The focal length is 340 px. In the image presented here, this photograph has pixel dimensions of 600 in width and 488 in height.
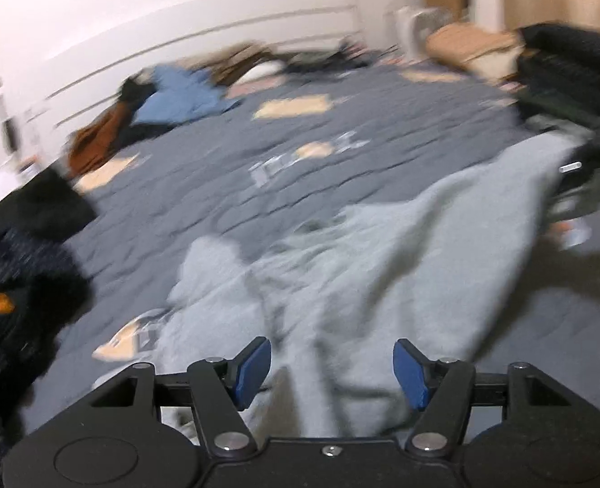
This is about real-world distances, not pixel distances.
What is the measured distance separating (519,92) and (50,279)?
0.789 metres

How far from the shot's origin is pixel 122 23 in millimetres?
1231

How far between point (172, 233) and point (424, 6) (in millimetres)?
2136

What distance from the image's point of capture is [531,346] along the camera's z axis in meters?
0.190

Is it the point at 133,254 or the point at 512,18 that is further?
the point at 512,18

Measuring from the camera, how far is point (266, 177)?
49.4 centimetres

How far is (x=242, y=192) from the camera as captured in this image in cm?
47.0

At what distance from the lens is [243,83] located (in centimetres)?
133.0

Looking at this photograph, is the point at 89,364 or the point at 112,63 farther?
the point at 112,63

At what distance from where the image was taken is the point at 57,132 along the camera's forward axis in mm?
1363

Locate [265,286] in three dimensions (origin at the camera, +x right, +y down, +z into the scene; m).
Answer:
(-0.027, 0.032, 0.258)

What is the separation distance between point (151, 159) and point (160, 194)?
10.24 inches

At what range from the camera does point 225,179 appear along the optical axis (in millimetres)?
519

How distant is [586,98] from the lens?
38.4 centimetres

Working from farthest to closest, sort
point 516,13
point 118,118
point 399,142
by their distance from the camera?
1. point 516,13
2. point 118,118
3. point 399,142

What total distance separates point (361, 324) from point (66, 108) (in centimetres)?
184.5

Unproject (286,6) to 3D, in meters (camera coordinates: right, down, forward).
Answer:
(-0.106, -1.261, 1.462)
